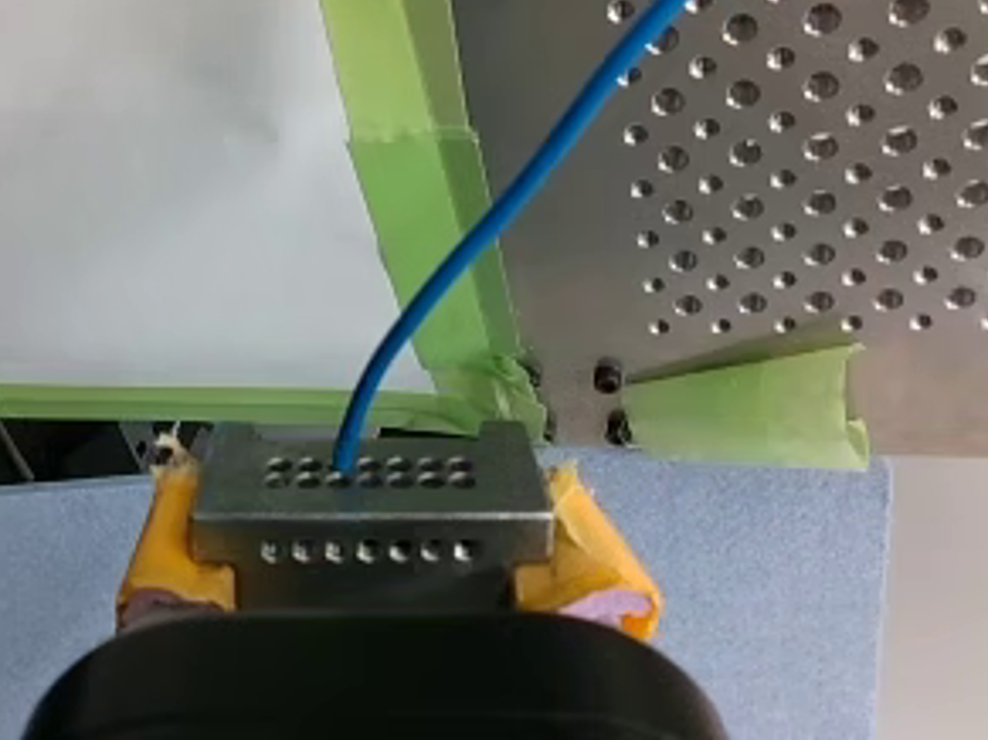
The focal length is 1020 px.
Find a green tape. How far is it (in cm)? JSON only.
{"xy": [748, 412], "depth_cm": 36.9}
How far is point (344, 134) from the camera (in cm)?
33.5
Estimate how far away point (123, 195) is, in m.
0.392
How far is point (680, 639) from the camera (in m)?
0.487
